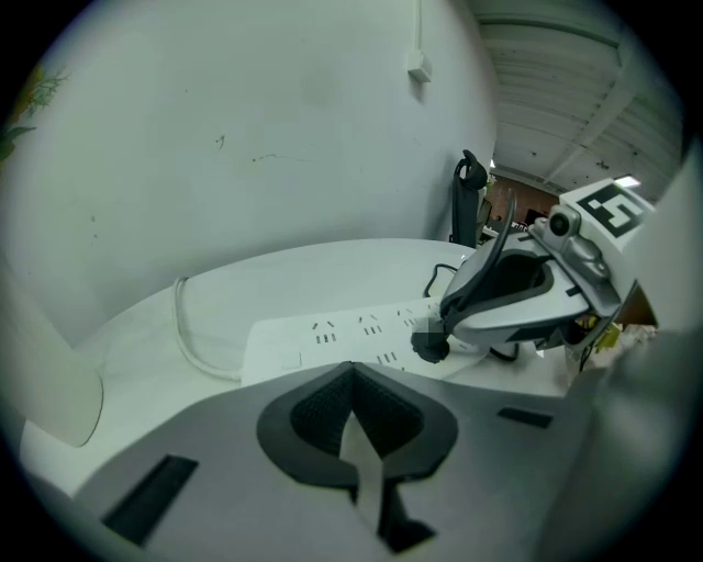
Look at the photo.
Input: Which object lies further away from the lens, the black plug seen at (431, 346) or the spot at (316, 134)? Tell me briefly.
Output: The spot at (316, 134) is the farther one.
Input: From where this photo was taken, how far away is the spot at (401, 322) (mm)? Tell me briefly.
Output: The camera is 162 millimetres from the spot at (401, 322).
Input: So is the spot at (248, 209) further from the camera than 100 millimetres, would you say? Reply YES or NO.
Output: YES
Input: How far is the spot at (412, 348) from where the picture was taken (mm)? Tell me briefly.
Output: Depth: 135 millimetres.
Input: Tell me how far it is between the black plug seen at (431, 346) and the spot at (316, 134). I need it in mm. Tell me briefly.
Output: Close to 412 millimetres.
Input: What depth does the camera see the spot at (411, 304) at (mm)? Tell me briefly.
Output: It's roughly 188 millimetres from the lens.
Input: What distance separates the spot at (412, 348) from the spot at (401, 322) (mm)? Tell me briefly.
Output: About 33 millimetres apart.
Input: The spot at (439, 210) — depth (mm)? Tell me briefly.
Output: I'd estimate 822 millimetres.
